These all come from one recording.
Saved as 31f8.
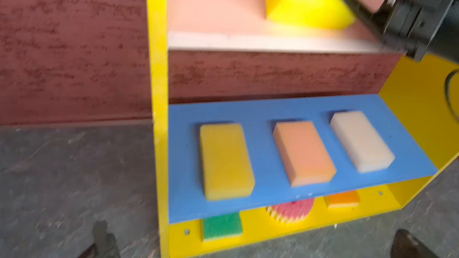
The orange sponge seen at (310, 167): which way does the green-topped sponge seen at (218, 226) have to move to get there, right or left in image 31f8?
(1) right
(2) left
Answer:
1
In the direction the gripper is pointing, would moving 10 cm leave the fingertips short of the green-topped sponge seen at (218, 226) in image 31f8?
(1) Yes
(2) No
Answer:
1
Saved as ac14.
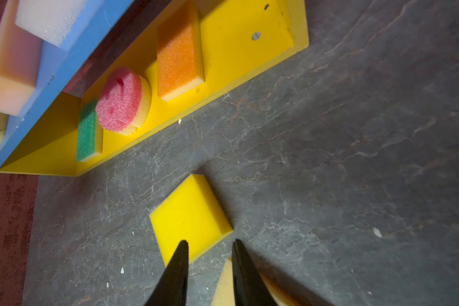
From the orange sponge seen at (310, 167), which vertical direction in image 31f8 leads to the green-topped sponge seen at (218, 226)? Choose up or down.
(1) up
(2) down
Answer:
2
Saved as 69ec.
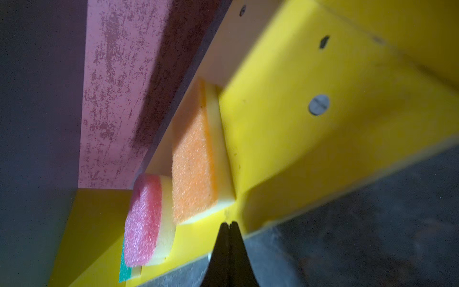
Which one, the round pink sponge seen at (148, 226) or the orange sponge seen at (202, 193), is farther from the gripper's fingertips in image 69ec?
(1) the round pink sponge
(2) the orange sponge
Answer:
1
